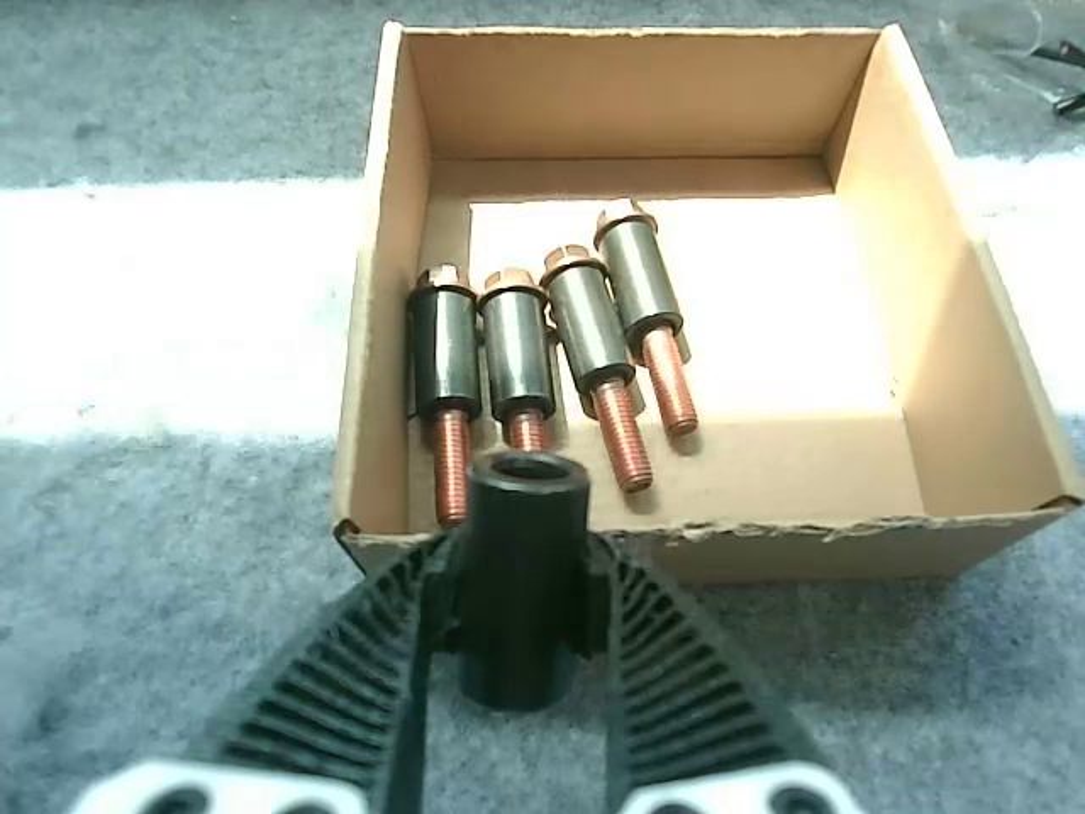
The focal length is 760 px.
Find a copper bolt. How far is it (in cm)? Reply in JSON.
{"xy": [612, 399], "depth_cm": 20.8}
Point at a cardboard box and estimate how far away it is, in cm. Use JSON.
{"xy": [879, 440], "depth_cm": 21.6}
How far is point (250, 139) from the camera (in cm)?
26.8
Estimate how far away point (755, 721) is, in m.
0.085
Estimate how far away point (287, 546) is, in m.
0.195
